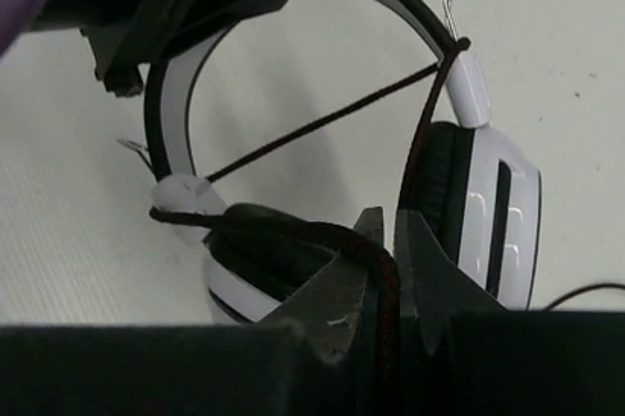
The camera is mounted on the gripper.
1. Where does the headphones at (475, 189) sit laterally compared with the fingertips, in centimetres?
right 3.7
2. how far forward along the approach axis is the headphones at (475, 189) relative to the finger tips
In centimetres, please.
6.5
